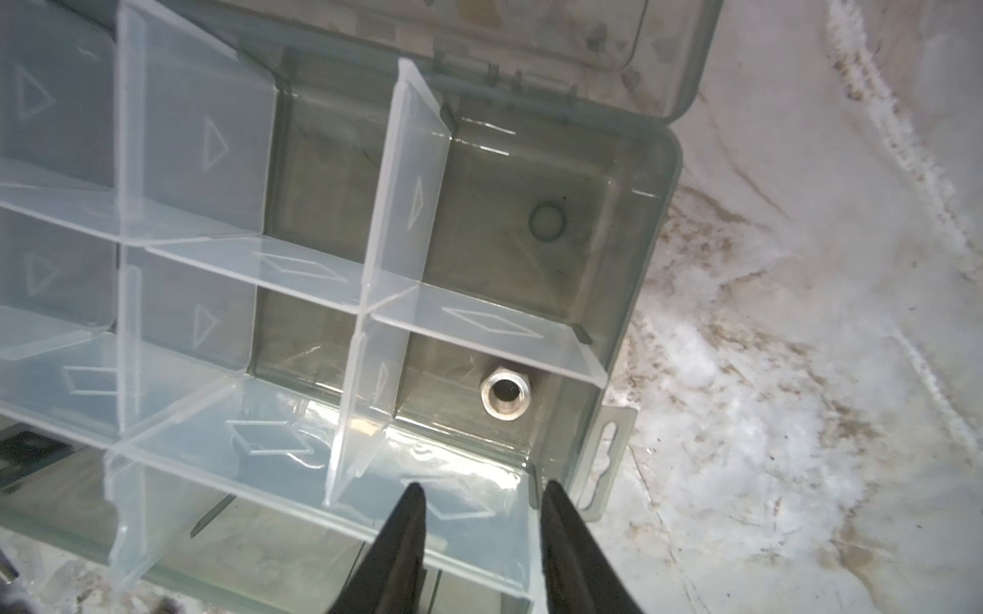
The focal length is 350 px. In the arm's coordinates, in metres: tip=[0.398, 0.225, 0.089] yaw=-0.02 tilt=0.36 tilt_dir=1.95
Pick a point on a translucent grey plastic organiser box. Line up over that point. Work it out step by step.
Translucent grey plastic organiser box: at (155, 265)
Spot straight below the gripper: (499, 408)
Error right in the picture ≈ -0.103 m
Error up in the picture ≈ 0.059 m
Picture right, in the arm's axes = (cos(yaw), sin(yaw)) = (cos(-0.02), sin(-0.02)) = (1.000, -0.020)
Picture up, in the arm's axes = (-sin(yaw), cos(yaw)) = (0.020, 1.000)
Move = error right × picture right + error up × picture up = -0.103 × (1.000, -0.020) + 0.059 × (0.020, 1.000) = (-0.102, 0.061) m
Goal = tip + move = (0.398, 0.225) + (-0.102, 0.061) = (0.296, 0.286) m
Length of the move = √((-0.102)² + 0.061²) = 0.119 m
Lined up to begin with (within 0.02 m)? 0.119 ≥ 0.02, so no
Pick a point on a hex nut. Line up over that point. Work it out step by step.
Hex nut: at (507, 393)
Spot straight below the gripper: (499, 408)
Error right in the picture ≈ 0.003 m
Error up in the picture ≈ 0.004 m
Picture right, in the arm's axes = (cos(yaw), sin(yaw)) = (cos(-0.02), sin(-0.02)) = (1.000, -0.020)
Picture up, in the arm's axes = (-sin(yaw), cos(yaw)) = (0.020, 1.000)
Move = error right × picture right + error up × picture up = 0.003 × (1.000, -0.020) + 0.004 × (0.020, 1.000) = (0.003, 0.004) m
Goal = tip + move = (0.398, 0.225) + (0.003, 0.004) = (0.401, 0.229) m
Length of the move = √(0.003² + 0.004²) = 0.005 m
Lined up to begin with (within 0.02 m)? 0.005 < 0.02, so yes
